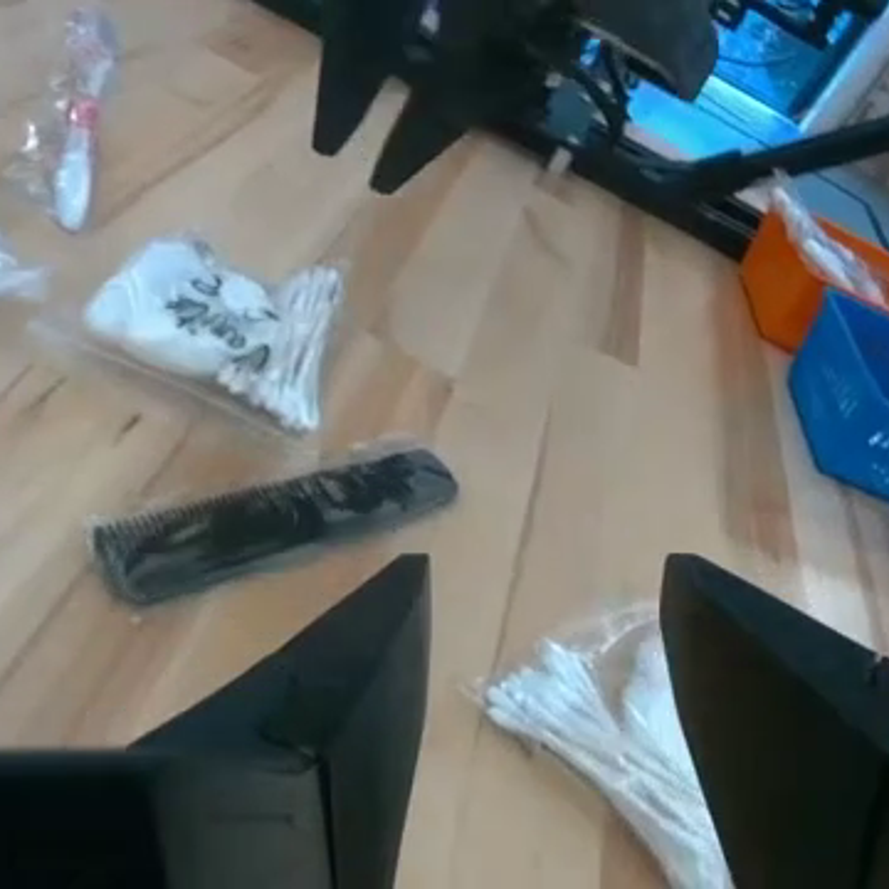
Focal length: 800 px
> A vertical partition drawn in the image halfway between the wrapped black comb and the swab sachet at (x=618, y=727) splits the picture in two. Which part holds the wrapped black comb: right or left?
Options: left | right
left
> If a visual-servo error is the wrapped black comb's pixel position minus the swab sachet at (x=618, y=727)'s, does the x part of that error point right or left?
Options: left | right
left
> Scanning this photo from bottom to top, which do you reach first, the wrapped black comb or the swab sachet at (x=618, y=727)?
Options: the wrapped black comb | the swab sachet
the swab sachet
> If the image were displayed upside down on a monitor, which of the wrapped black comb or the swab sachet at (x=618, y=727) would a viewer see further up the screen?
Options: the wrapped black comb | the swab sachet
the swab sachet
